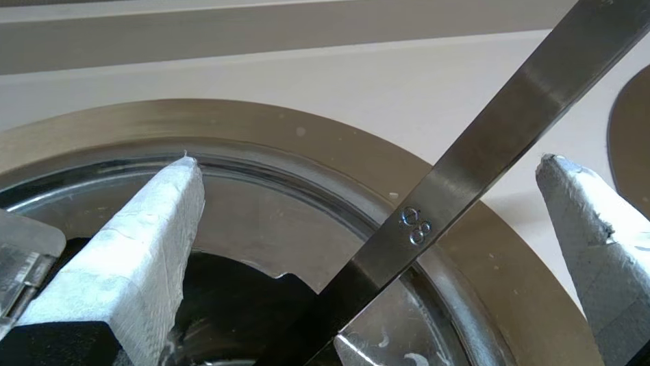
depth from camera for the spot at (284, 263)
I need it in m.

Approximately 0.165 meters.

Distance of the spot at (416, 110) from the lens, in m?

0.231 meters from the camera.

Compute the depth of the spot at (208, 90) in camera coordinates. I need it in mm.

I'd estimate 239 millimeters.

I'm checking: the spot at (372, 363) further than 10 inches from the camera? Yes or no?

No.

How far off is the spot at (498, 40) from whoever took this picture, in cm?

It's 27.4 centimeters away.

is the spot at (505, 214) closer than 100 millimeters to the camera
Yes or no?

No.

